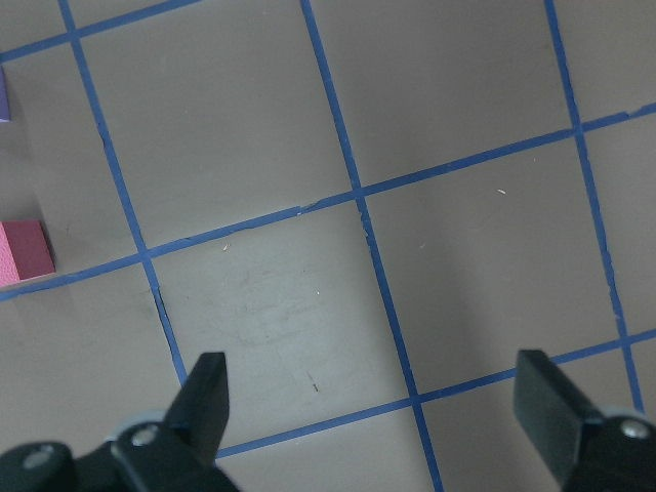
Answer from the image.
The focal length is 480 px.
Estimate depth: the spot at pixel (x=121, y=126). (Unit: millimeters) Number only.
Answer: 503
Between the spot at pixel (x=372, y=66) and the spot at pixel (x=300, y=359), how far is it? (Unit: millimeters) Number only.
Answer: 322
How far does the spot at pixel (x=154, y=27) sit from the spot at pixel (x=185, y=371)? (Unit: millimeters) Number only.
Answer: 367
Along the viewing direction, how far away is the spot at pixel (x=372, y=66)? (Unit: millimeters) Number only.
Answer: 497
